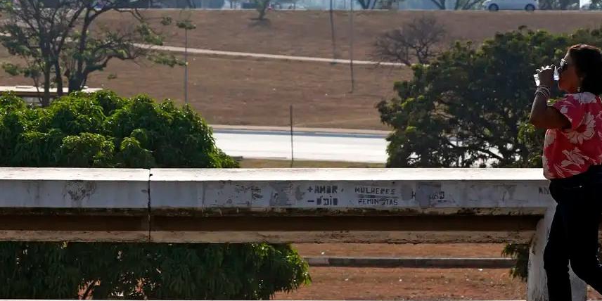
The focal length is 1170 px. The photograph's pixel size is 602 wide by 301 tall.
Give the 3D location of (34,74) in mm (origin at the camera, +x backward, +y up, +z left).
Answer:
(-47324, 3101, 10821)

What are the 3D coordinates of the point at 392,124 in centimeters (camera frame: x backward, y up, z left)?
(-3496, 79, -274)

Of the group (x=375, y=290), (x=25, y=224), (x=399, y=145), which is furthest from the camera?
(x=399, y=145)

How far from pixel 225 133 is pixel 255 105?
9.45 metres

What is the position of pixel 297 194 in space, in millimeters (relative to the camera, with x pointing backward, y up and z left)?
(-5724, -215, 16)

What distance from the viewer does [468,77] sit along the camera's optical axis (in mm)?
35372

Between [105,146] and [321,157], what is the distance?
27.9 metres

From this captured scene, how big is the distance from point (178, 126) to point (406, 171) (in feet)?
32.3

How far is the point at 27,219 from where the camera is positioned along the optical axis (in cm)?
586

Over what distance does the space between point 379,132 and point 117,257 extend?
41.4 m

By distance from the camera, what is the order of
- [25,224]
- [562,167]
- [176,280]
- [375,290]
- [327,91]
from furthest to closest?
[327,91] > [375,290] > [176,280] > [25,224] > [562,167]

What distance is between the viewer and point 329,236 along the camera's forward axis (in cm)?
596

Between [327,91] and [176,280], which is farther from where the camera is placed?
[327,91]

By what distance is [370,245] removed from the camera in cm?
2824

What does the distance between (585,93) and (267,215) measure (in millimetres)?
1725

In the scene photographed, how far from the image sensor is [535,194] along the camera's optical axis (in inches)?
226

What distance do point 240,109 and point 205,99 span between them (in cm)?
229

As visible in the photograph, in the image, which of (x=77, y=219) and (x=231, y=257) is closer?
(x=77, y=219)

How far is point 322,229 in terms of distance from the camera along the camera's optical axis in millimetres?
5924

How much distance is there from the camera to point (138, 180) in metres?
5.72

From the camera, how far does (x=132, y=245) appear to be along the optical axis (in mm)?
12476

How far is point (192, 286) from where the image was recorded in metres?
12.7
